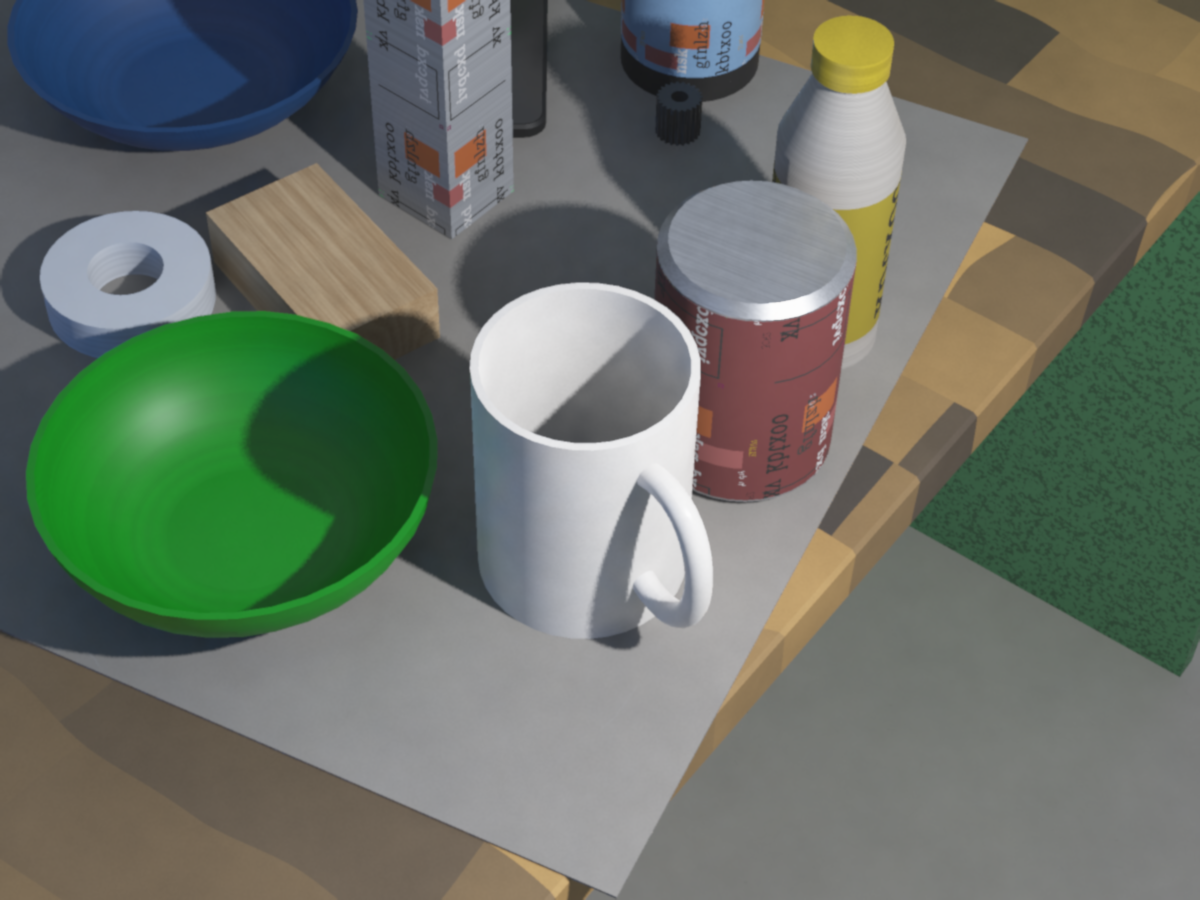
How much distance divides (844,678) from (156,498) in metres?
0.93

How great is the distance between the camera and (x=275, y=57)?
1049 mm

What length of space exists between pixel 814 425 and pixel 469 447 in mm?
142

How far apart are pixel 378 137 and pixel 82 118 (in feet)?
0.42

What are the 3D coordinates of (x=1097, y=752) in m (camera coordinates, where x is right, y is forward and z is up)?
(0.373, 1.665, -0.227)

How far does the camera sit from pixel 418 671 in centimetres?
82.3

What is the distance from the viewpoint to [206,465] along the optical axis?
2.892 feet

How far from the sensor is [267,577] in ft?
2.77

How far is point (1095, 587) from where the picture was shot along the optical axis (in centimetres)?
170.9

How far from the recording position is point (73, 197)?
99.0 cm

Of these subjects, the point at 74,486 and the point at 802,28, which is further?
the point at 802,28

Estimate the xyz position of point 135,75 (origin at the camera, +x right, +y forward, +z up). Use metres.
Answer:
(-0.218, 1.040, 0.176)

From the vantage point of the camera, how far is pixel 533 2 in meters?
1.07

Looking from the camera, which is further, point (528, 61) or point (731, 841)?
point (731, 841)

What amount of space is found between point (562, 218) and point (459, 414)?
0.410 ft

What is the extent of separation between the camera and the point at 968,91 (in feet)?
3.44

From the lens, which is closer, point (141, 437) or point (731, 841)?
point (141, 437)
